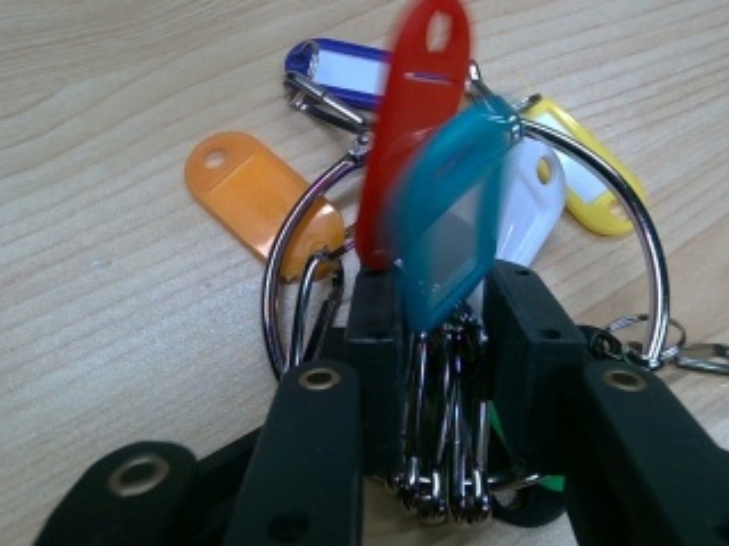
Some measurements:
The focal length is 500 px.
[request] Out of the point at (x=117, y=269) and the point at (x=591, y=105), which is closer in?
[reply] the point at (x=117, y=269)
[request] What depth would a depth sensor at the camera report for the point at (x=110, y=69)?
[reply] around 143 mm
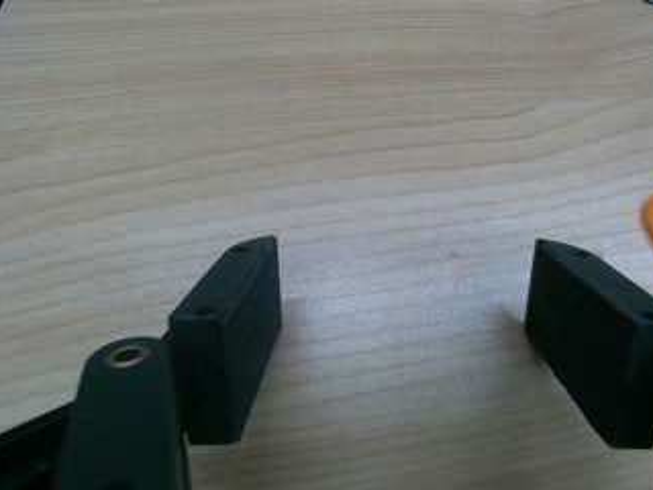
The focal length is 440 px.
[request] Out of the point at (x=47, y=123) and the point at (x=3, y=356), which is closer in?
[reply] the point at (x=3, y=356)
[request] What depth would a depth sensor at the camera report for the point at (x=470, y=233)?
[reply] around 118 mm
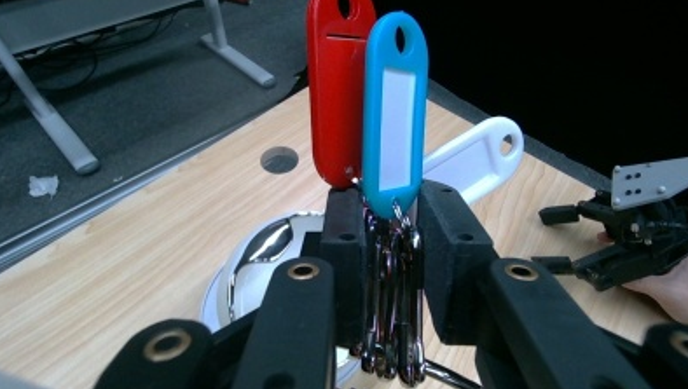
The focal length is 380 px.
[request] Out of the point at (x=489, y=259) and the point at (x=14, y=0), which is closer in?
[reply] the point at (x=489, y=259)
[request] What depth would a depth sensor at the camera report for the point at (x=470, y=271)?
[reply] around 75 mm
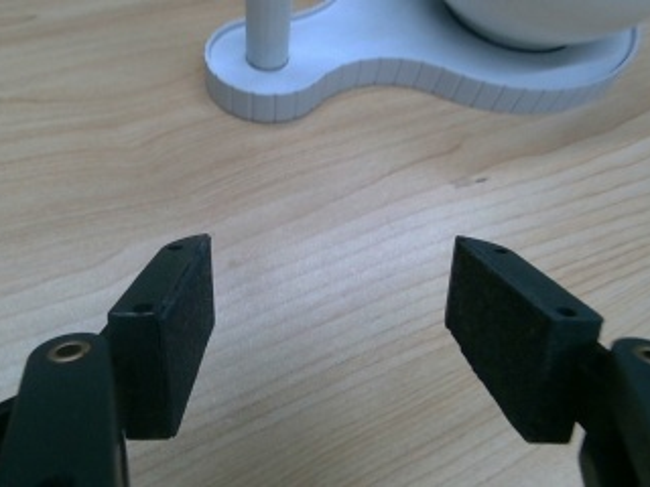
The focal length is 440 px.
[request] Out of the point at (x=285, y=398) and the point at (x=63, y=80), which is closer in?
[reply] the point at (x=285, y=398)
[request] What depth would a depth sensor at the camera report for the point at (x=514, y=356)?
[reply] around 81 mm
